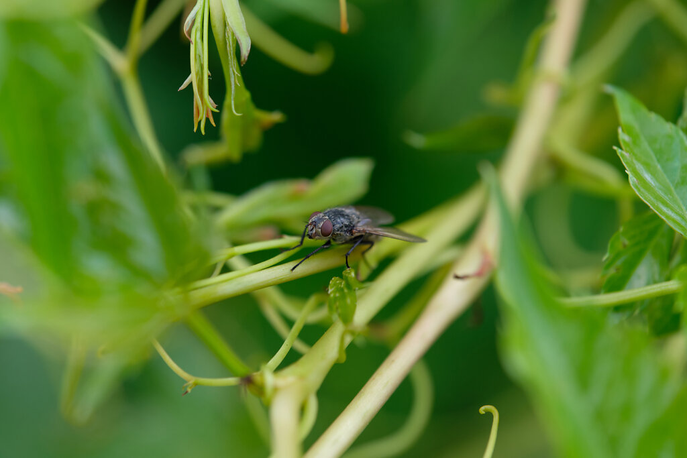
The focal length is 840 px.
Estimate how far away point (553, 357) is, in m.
0.038
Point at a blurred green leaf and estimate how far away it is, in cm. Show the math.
Position in the image: (299, 196)
Endpoints: (217, 220), (371, 172)
Size in pixels = √((371 - 217)² + (220 - 172)²) = 161 px
Physical size ≈ 1.2 cm
Distance = focal length · physical size / size in pixels = 840 · 1.2 / 161 = 6.3 cm
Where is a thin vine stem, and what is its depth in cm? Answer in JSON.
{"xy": [626, 295], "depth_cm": 4.7}
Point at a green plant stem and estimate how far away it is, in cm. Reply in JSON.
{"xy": [266, 278], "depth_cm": 4.7}
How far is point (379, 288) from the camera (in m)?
0.052
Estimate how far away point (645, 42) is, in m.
0.083
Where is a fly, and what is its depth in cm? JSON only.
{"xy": [351, 229], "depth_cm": 6.5}
